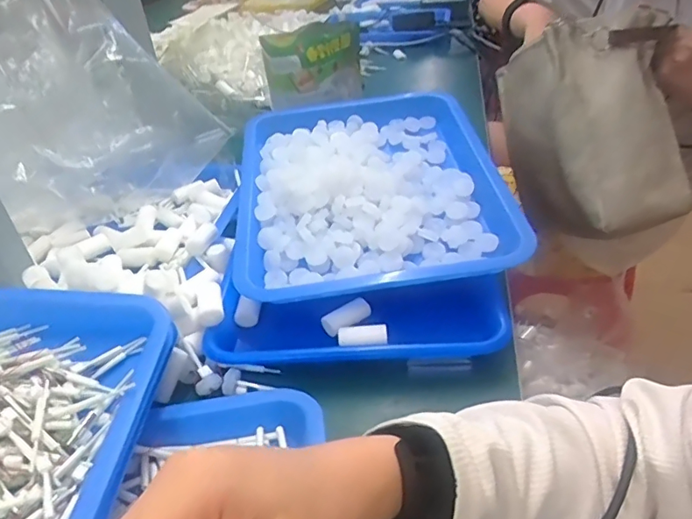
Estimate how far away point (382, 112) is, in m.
0.520
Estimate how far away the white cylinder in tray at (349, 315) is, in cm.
45.6
